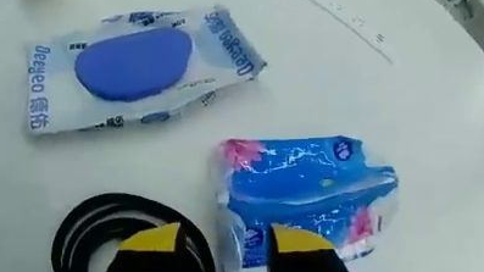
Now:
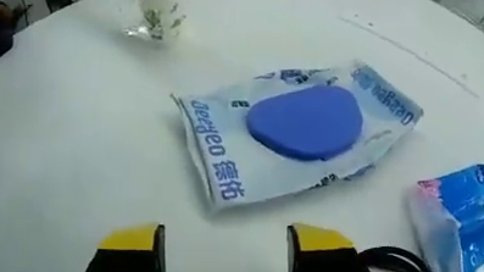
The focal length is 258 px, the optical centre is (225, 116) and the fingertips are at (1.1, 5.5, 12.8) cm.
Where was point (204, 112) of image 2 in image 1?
[43, 55]
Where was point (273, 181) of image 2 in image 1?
[74, 116]
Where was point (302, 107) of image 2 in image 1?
[133, 50]
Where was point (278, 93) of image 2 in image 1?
[115, 35]
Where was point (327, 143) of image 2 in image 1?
[135, 86]
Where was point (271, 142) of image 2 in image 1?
[84, 82]
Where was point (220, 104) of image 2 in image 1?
[61, 47]
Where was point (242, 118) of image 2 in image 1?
[74, 60]
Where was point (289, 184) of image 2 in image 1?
[84, 121]
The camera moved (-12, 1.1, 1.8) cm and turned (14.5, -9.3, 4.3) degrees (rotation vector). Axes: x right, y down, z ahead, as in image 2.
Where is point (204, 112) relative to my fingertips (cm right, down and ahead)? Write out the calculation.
In image 1: (43, 55)
Lens distortion: too large to triangulate
Estimated depth ≈ 20.6 cm
Right of the camera = (x - centre x) * depth / focal length = (204 - 225) * 20.6 / 258 = -1.7 cm
Down from the camera = (y - centre y) * depth / focal length = (112 - 116) * 20.6 / 258 = -0.3 cm
Offset = (right, down, depth) - fingertips = (-1.7, -0.3, 20.6) - (1.1, 5.5, 12.8) = (-2.8, -5.8, 7.8) cm
Would closing now pinch that exact spot? no
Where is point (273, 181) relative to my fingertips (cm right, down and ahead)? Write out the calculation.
In image 1: (74, 116)
Lens distortion: too large to triangulate
Estimated depth ≈ 17.0 cm
Right of the camera ≈ 3.3 cm
Down from the camera ≈ 4.4 cm
Offset = (right, down, depth) - fingertips = (3.3, 4.4, 17.0) - (1.1, 5.5, 12.8) = (2.2, -1.1, 4.2) cm
Would closing now pinch that exact spot? no
